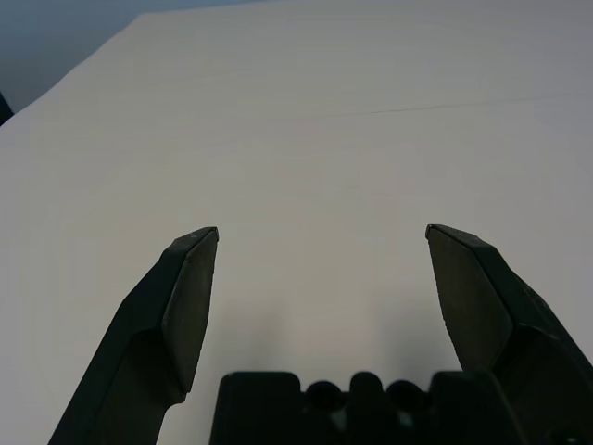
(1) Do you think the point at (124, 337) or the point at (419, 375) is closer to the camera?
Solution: The point at (124, 337).
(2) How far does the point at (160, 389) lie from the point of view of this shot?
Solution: 8.0cm.
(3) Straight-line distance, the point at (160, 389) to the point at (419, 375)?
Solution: 10.2cm.
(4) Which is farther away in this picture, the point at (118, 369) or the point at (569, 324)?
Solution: The point at (569, 324).
